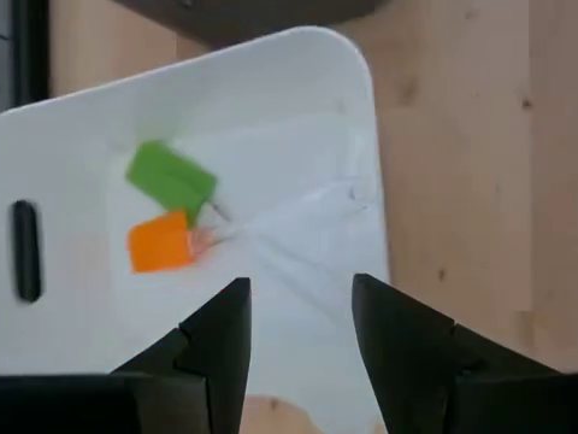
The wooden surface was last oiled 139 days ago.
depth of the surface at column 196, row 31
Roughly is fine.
9 inches
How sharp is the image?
Somewhat blurry
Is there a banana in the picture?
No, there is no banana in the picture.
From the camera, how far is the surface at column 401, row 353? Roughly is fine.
3 inches
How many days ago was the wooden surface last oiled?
139 days ago
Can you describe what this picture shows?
A black gripper is held over a white tray on a wooden surface, with a green and an orange spatula-like utensil with clear handles lying in the tray.
